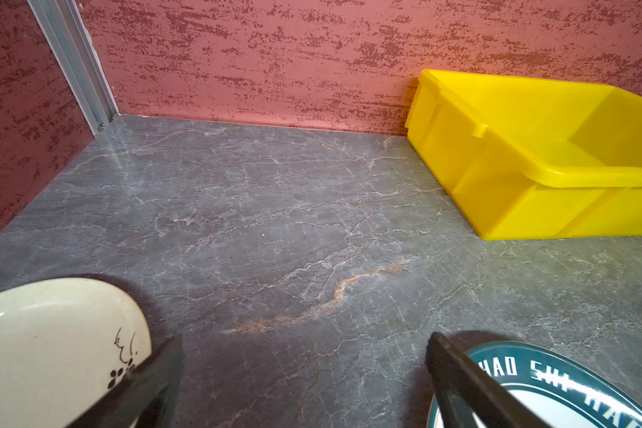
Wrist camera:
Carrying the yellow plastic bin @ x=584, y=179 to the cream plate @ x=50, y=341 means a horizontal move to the left in the frame.
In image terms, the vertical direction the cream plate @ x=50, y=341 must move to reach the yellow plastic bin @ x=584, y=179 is up.
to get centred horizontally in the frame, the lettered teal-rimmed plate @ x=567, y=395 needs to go left.
